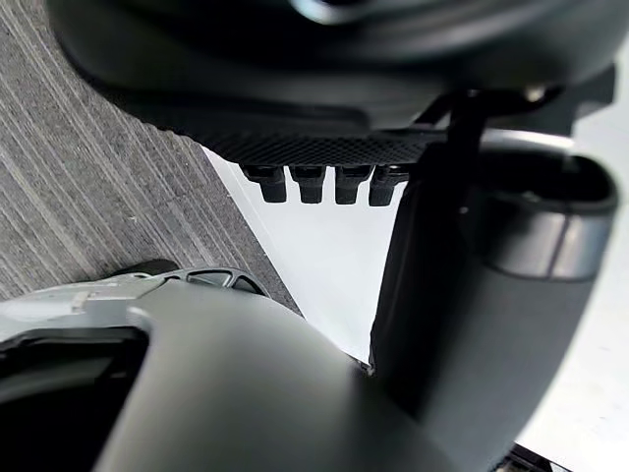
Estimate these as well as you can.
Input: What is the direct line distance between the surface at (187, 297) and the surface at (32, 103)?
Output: 60.2 centimeters
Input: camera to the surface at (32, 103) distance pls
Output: 45.1 centimeters
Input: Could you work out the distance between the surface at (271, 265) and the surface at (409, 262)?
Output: 59.7 centimeters
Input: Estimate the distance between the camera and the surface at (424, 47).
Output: 4.1 centimeters
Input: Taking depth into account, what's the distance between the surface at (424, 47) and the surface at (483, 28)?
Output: 0.8 centimeters
